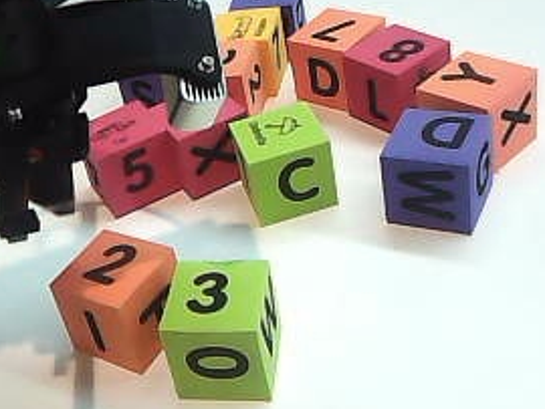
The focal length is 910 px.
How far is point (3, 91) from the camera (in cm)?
39.6
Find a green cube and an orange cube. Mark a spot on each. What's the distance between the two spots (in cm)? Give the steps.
Green cube: pixel (221, 331), depth ≈ 44.0 cm
Orange cube: pixel (112, 297), depth ≈ 47.6 cm
Offset in the image plane ≈ 5.6 cm
Depth offset = 47.6 − 44.0 = 3.6 cm
Distance = √(offset in the image plane² + depth offset²) = √(5.6² + 3.6²) = 6.7 cm
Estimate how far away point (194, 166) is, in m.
0.59
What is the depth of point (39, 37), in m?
0.39
